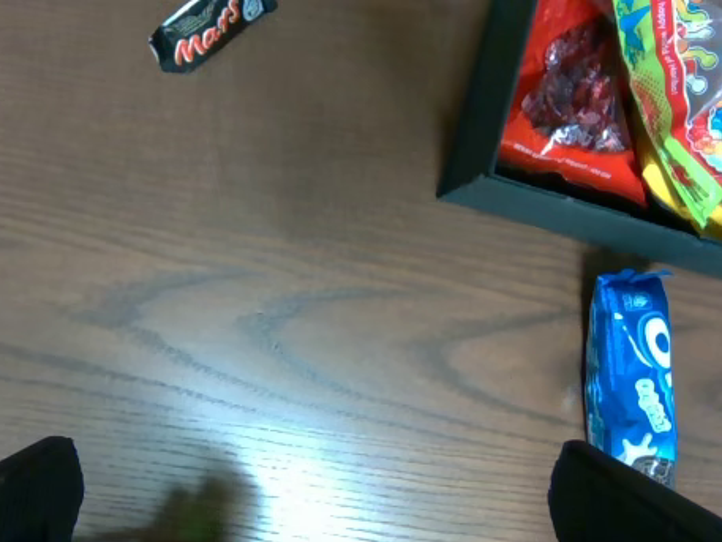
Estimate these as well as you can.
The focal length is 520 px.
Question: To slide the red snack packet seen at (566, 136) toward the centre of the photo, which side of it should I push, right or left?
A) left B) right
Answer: B) right

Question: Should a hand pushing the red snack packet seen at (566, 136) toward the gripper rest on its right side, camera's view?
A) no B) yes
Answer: B) yes

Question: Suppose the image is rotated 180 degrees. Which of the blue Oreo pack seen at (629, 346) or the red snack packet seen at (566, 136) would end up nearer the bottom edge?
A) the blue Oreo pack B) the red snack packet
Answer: B) the red snack packet

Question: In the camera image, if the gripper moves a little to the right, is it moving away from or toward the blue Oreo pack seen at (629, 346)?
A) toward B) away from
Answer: A) toward

